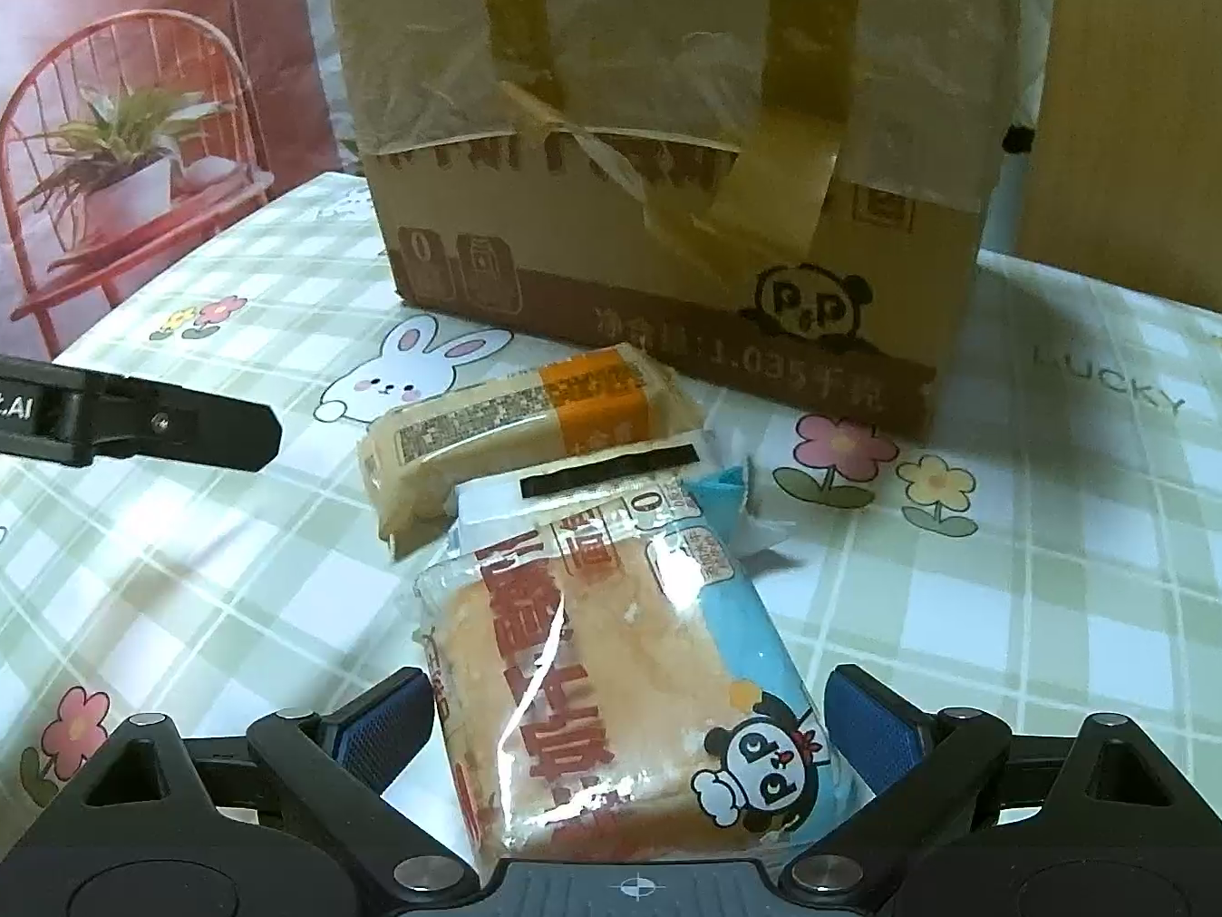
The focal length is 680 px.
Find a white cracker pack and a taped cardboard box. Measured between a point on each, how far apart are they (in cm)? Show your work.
White cracker pack: at (606, 473), depth ~ 23.5 cm
Taped cardboard box: at (670, 153), depth ~ 23.0 cm
Difference in the image plane ~ 12.3 cm
Depth difference = 23.5 - 23.0 = 0.5 cm
Distance = sqrt(difference in the image plane**2 + depth difference**2) = sqrt(12.3**2 + 0.5**2) = 12.3 cm
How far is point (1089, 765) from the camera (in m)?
0.068
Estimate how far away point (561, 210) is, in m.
0.276
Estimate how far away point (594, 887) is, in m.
0.057
